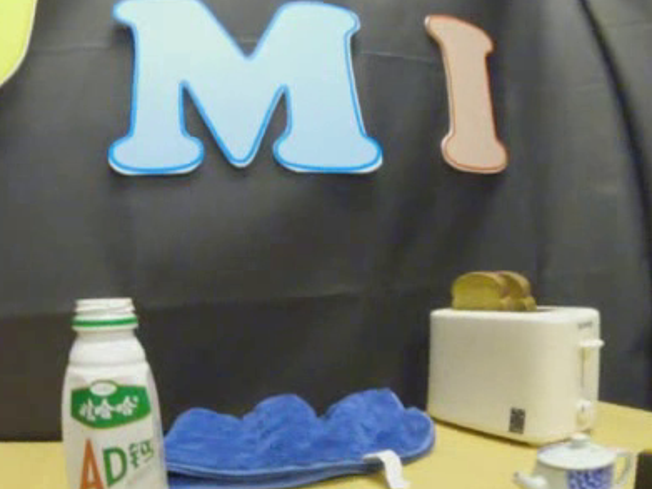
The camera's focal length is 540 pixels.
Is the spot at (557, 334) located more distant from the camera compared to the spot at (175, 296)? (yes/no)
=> no
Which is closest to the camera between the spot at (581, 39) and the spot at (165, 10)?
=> the spot at (165, 10)
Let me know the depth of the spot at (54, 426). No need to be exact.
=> approximately 10 inches
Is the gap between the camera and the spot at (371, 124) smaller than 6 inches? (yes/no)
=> no
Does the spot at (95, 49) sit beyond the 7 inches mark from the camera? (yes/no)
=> yes
